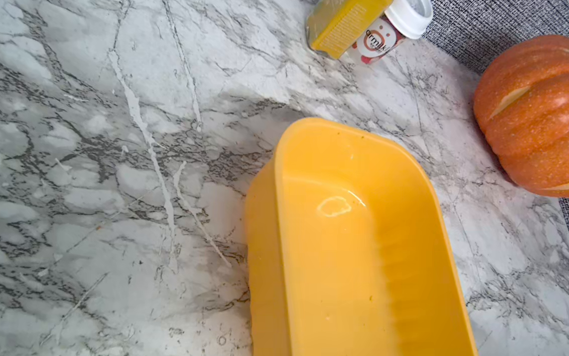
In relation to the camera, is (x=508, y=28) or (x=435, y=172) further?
(x=508, y=28)

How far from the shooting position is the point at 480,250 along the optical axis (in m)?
0.429

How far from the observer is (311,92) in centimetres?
34.7

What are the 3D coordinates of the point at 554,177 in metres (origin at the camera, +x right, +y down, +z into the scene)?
(0.342, 0.002, 0.474)

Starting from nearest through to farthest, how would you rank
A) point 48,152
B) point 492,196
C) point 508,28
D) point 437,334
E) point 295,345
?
point 295,345, point 48,152, point 437,334, point 492,196, point 508,28

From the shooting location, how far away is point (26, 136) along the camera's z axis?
181mm

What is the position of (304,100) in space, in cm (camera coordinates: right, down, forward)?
(1.8, -6.8, 33.6)

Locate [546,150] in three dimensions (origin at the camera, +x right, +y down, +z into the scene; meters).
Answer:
(0.324, -0.030, 0.464)

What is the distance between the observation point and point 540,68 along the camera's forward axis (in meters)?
0.464

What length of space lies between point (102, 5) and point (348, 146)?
204 millimetres

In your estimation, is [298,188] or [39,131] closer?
[39,131]

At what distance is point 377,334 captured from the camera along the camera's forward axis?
10.91 inches

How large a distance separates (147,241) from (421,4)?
35.2cm

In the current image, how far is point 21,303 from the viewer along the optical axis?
0.152 m

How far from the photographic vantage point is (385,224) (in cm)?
30.5

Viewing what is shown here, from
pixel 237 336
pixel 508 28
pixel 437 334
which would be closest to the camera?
pixel 237 336

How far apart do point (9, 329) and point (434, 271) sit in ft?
0.904

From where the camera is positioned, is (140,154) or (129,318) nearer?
(129,318)

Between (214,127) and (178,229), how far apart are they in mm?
84

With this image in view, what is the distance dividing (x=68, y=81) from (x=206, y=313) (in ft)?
0.537

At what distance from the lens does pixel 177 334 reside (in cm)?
19.0

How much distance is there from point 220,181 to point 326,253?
0.102m

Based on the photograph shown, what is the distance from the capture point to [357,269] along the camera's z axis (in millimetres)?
290
